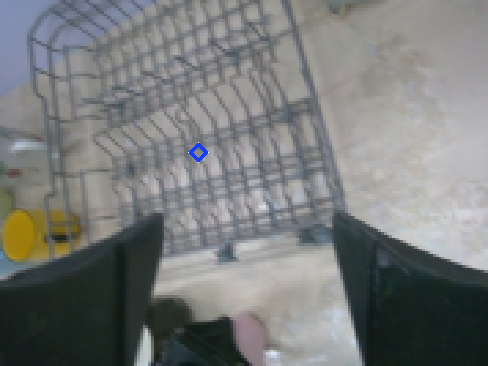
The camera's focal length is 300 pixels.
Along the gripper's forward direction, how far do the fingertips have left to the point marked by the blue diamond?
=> approx. 26.1 centimetres
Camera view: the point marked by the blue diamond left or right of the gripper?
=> left
